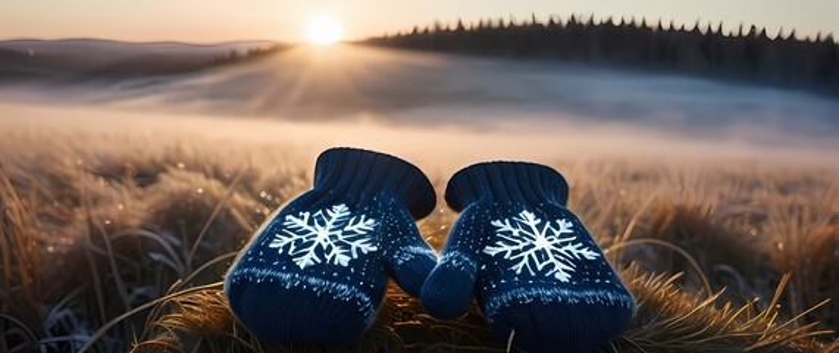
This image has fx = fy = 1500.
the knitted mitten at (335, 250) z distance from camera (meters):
1.27
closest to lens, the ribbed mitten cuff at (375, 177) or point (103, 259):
ribbed mitten cuff at (375, 177)
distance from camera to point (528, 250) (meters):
1.29
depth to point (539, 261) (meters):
1.28
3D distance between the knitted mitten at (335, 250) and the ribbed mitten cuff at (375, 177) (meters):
0.13
